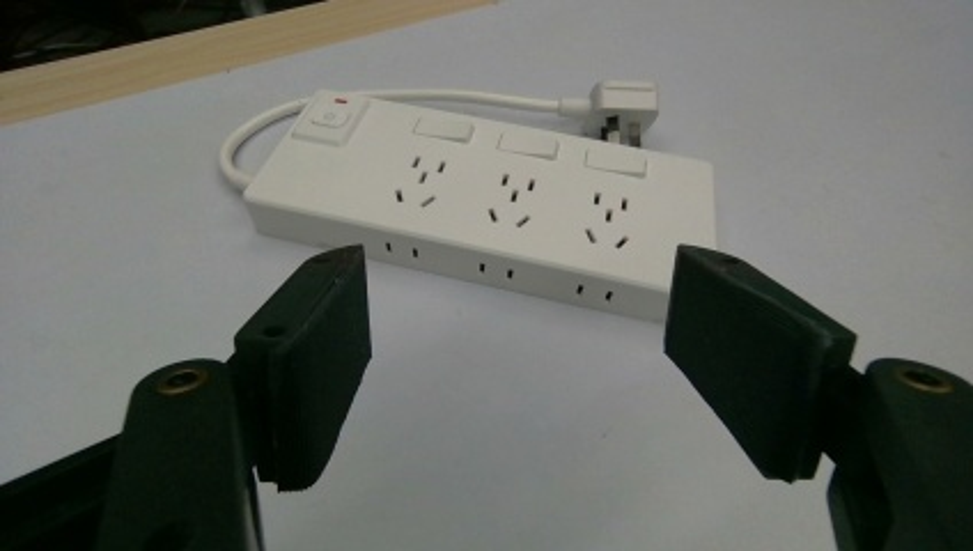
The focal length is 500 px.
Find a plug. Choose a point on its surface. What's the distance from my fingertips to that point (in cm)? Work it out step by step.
Where the fingertips would meet: pixel (531, 284), depth ~ 11.2 cm
Plug: pixel (623, 113), depth ~ 26.7 cm
Forward = object depth - fingertip depth = 26.7 - 11.2 = 15.5 cm
Right of the fingertips ~ 6.3 cm
Down from the fingertips ~ -8.9 cm
Distance = sqrt(forward**2 + right**2 + down**2) = sqrt(15.5**2 + 6.3**2 + (-8.9)**2) = 19.0 cm
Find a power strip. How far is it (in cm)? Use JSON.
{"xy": [549, 214], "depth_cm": 22.6}
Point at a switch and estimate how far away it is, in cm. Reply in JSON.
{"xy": [517, 143], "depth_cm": 25.1}
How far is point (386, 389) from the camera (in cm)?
20.2
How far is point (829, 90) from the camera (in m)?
0.33
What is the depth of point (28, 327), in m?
0.21
